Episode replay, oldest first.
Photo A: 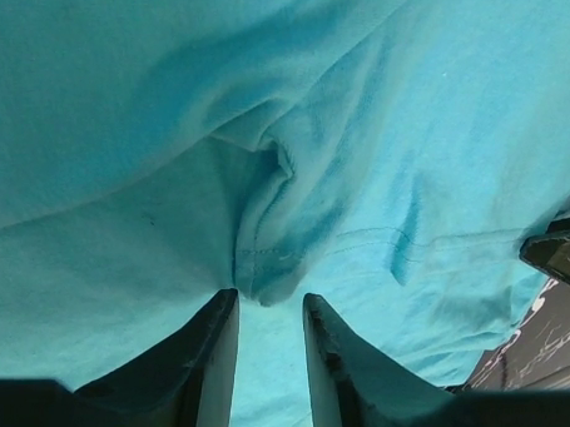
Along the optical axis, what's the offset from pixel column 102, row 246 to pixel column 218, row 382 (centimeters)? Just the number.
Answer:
-2.1
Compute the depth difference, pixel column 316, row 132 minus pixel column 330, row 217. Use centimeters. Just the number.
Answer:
-2.7
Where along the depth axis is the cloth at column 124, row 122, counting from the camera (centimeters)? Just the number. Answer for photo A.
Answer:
10.0
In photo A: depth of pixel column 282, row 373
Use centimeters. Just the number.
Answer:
21.3
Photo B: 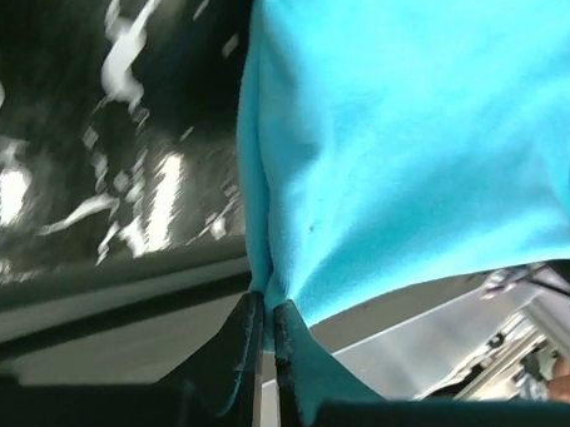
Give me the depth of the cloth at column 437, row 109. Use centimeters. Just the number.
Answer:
19.8
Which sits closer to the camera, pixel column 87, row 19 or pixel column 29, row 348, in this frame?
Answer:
pixel column 87, row 19
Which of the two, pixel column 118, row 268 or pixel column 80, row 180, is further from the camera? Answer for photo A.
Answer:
pixel column 118, row 268
